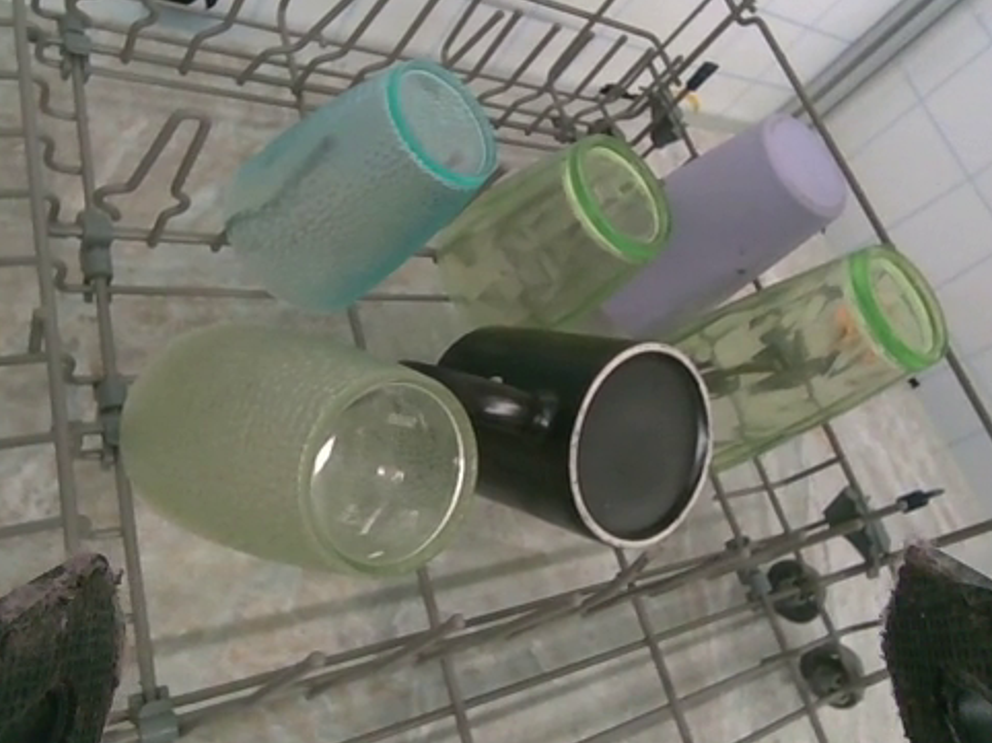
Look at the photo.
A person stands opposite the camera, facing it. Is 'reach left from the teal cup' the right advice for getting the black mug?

Yes

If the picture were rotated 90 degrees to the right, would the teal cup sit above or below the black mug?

Above

